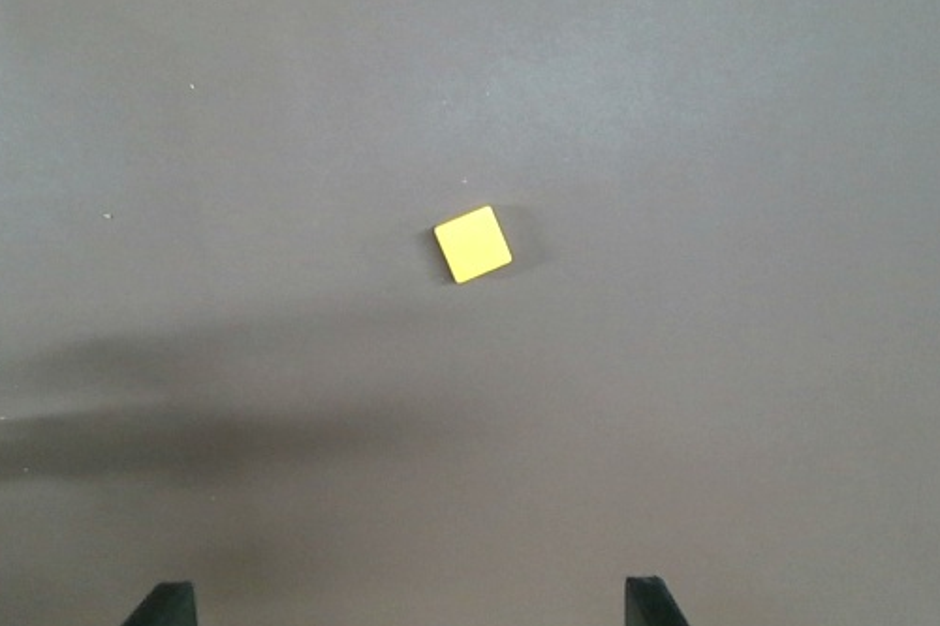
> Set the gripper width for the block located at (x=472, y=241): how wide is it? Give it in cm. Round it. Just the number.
6
